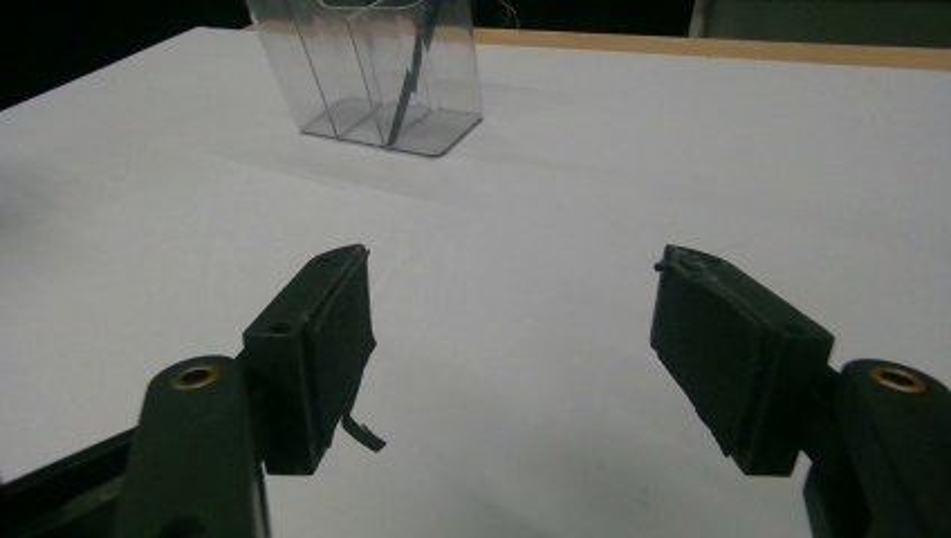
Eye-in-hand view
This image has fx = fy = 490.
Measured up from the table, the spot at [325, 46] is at 6.5 centimeters.
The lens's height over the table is 14.9 centimeters.
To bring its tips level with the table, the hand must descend 6.7 centimeters.
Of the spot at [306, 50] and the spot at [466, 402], the spot at [306, 50] is higher.
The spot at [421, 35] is 7.1 centimeters above the table.
